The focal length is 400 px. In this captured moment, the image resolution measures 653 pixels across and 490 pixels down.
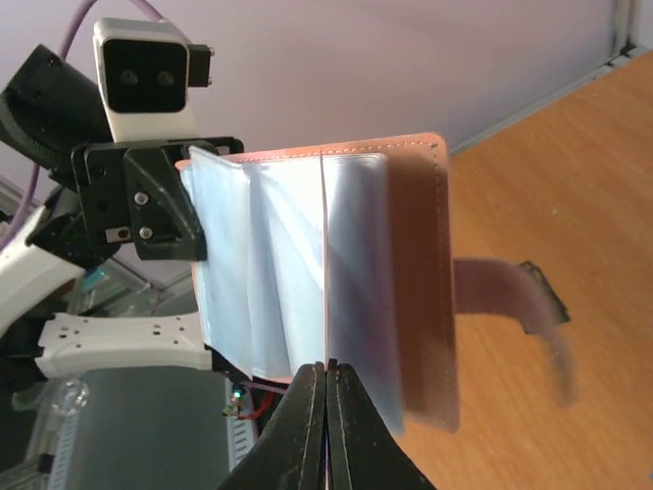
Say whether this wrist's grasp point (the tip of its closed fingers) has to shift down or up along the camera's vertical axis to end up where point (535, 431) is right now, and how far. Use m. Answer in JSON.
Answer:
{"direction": "down", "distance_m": 0.169}

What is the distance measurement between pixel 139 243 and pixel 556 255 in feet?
1.667

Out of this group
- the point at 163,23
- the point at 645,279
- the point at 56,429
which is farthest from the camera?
the point at 56,429

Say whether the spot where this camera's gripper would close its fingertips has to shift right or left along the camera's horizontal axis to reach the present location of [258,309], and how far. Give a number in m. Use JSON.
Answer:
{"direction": "left", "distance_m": 0.027}

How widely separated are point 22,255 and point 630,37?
0.932 metres

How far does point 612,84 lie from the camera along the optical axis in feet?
2.116

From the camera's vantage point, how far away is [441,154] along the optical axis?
0.117 meters

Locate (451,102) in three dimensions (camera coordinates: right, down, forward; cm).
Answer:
(22.9, -25.0, 71.6)

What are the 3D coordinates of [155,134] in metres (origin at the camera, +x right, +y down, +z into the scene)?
(-0.101, -0.064, 0.239)

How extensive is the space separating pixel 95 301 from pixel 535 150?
970mm

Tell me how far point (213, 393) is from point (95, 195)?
19.69 inches

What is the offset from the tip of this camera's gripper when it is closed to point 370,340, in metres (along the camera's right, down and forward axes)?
(0.014, -0.002, 0.033)

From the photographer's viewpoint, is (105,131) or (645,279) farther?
(645,279)

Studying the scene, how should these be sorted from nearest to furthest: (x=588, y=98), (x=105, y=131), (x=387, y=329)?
(x=387, y=329)
(x=105, y=131)
(x=588, y=98)

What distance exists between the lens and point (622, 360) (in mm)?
426

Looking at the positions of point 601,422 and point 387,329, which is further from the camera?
point 601,422

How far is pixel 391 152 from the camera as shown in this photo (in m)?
0.120

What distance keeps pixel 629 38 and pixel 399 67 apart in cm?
41.1

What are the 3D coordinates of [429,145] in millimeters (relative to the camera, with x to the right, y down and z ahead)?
(31, -28, 118)

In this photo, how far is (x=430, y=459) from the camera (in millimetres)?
455

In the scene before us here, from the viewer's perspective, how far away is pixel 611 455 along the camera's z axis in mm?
388

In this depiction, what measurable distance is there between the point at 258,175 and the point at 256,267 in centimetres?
3.6

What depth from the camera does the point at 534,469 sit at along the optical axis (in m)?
0.408

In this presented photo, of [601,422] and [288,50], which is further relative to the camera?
[288,50]

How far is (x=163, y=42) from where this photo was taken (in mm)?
204

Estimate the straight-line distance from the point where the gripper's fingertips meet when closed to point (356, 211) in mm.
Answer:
50

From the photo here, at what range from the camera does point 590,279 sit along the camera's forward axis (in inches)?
19.26
